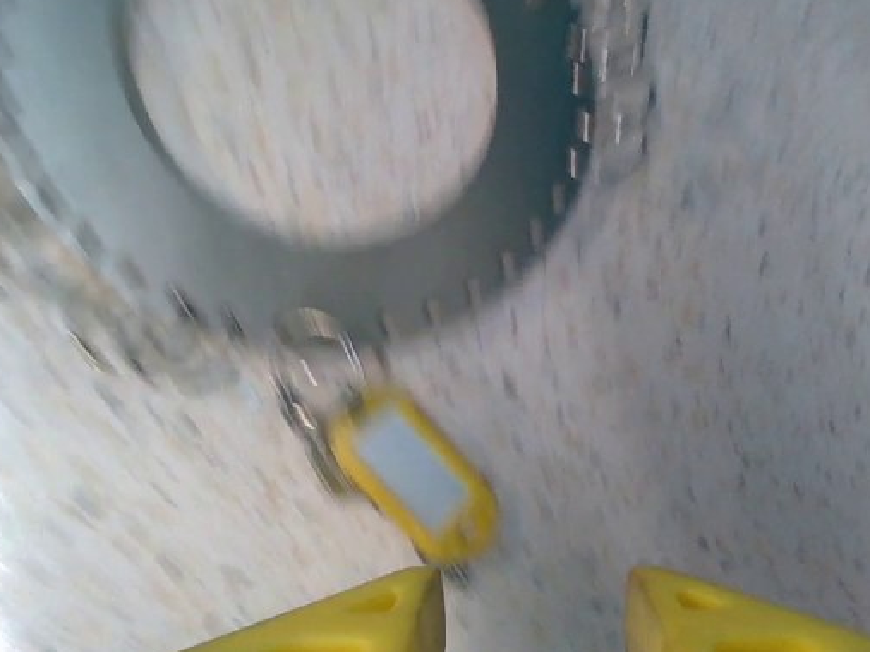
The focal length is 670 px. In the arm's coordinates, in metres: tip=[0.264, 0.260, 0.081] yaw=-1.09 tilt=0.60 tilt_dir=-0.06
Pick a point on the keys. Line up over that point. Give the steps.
Keys: pixel (412, 474)
Going straight down, the gripper lands at: (431, 507)
Error right in the picture ≈ -0.004 m
Error up in the picture ≈ 0.008 m
Picture right, in the arm's axes = (cos(yaw), sin(yaw)) = (cos(-1.09), sin(-1.09)) = (0.462, -0.887)
Picture up, in the arm's axes = (-sin(yaw), cos(yaw)) = (0.887, 0.462)
Move = error right × picture right + error up × picture up = -0.004 × (0.462, -0.887) + 0.008 × (0.887, 0.462) = (0.005, 0.007) m
Goal = tip + move = (0.264, 0.260) + (0.005, 0.007) = (0.269, 0.267) m
Distance to move = √(0.005² + 0.007²) = 0.009 m
Lined up already (within 0.02 m)? 0.009 < 0.02, so yes
